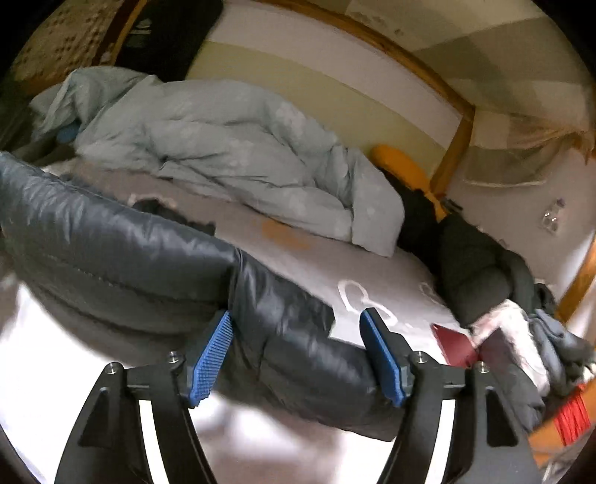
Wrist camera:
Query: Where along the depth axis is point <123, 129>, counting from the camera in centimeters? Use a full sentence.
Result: The camera sees point <123, 129> at a depth of 44 centimeters.
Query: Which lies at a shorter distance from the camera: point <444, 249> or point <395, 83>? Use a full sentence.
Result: Checking point <444, 249> against point <395, 83>, the one with less depth is point <444, 249>.
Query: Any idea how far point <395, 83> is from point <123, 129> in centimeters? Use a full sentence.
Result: As the crow flies, point <395, 83> to point <123, 129> is 118 centimeters.
